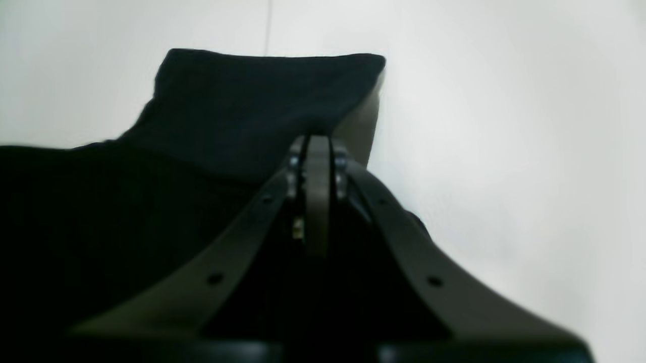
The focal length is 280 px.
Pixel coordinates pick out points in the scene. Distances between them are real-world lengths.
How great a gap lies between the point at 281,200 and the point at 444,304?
52 millimetres

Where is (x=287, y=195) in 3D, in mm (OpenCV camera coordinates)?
(-12, 4, 89)

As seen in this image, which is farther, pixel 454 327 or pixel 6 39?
pixel 6 39

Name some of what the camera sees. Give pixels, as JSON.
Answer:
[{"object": "sleeve", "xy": [243, 110]}]

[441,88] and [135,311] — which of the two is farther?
[441,88]

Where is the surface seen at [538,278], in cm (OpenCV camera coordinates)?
(14.8, 6.6, 18.8)

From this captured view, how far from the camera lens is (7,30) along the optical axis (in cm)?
25.9

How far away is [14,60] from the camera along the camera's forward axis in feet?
0.845

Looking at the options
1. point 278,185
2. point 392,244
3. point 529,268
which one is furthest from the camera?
point 529,268

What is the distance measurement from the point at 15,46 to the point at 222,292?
14.78 inches

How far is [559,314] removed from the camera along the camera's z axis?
7.20 inches

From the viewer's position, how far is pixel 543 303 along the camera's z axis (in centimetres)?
18.5

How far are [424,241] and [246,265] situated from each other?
0.141 ft

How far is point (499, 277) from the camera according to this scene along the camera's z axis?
19.1 centimetres

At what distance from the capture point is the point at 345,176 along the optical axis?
98mm

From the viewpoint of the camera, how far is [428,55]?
0.743ft

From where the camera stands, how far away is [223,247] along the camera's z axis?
0.067m
